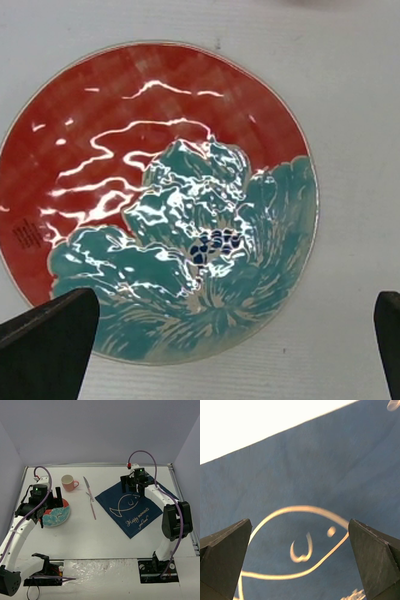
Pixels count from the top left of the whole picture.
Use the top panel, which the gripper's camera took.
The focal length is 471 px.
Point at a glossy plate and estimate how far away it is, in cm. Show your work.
Pixel: (156, 196)
Endpoints: (28, 104), (286, 297)
Span in pixels = √((286 − 28)² + (297 − 104)²) = 322 px
Physical span ≈ 21.1 cm
Depth = focal length × physical span ÷ span in pixels = 471 × 21.1 ÷ 322 = 30.9 cm
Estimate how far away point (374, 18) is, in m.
0.349
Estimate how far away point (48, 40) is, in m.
0.329
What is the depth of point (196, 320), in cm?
32.2
